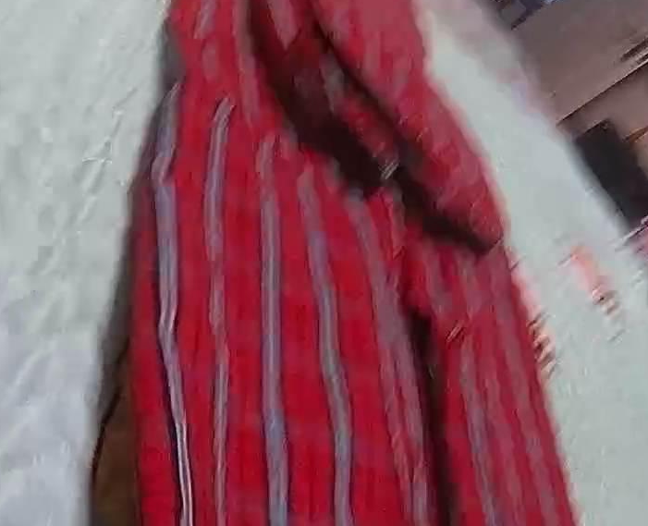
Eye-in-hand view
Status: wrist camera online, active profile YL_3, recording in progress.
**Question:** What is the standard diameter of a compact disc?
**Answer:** 120 millimetres (12 cm)

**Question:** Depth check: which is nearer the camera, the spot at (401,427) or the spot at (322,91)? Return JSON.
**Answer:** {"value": "spot at (401,427)"}

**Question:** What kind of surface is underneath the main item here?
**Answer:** It is lying on a pale, wrinkled cloth surface.

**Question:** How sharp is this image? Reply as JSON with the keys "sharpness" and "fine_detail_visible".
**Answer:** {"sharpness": "blurry", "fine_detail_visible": false}

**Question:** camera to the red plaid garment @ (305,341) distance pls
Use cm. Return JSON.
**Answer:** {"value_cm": 25.0}

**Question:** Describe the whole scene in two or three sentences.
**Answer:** A red garment with greyish stripes running along its length lies on a pale, wrinkled cloth, with dark gaps between its folds. A strip of brown shows along its lower left side, and there are small reddish marks on the pale cloth to the right. Part of the background, with a dark object in it, is visible at the upper right.

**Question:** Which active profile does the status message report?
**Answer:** YL_3

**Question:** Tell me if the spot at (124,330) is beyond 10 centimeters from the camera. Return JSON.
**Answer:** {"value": true}

